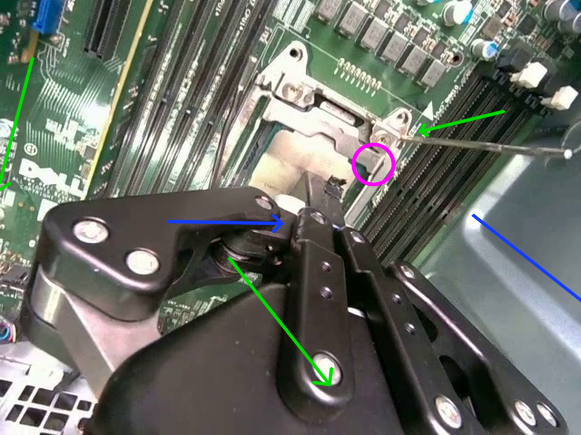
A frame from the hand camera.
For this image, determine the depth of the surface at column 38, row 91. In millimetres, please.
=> 143 millimetres
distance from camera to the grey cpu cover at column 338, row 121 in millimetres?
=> 156 millimetres
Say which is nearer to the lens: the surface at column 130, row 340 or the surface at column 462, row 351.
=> the surface at column 130, row 340
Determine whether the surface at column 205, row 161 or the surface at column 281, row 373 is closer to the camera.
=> the surface at column 281, row 373
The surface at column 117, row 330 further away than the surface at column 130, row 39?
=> no
